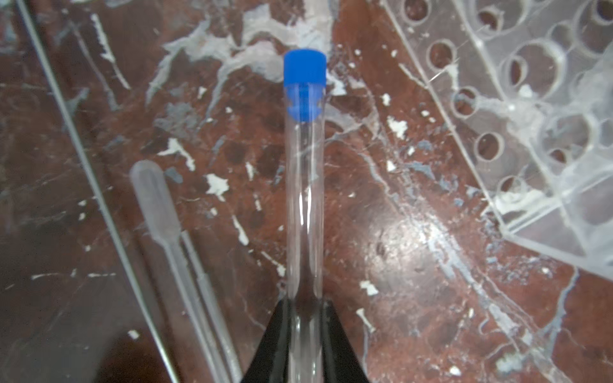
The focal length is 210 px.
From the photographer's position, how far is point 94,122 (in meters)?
0.097

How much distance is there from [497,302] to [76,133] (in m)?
0.203

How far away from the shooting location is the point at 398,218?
94mm

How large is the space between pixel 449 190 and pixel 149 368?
0.164m

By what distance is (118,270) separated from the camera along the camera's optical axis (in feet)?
0.339

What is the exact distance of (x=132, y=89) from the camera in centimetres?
9.4

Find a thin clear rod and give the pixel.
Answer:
[83,159]

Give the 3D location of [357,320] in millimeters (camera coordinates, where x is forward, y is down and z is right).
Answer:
(100, 57, 24)

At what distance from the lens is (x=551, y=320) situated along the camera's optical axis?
0.096 m

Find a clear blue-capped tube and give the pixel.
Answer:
(304,199)

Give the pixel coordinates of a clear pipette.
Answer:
(159, 199)

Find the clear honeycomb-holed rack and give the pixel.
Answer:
[531,99]

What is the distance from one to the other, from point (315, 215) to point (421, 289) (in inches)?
2.25

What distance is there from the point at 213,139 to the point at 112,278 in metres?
0.081

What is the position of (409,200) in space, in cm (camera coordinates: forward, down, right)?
(9.3, 0.4, 4.5)

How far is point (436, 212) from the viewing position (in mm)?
93

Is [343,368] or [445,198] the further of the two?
[445,198]

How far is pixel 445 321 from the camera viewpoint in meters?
0.098

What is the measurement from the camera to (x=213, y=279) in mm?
101

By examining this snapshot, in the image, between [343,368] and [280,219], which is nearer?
[343,368]
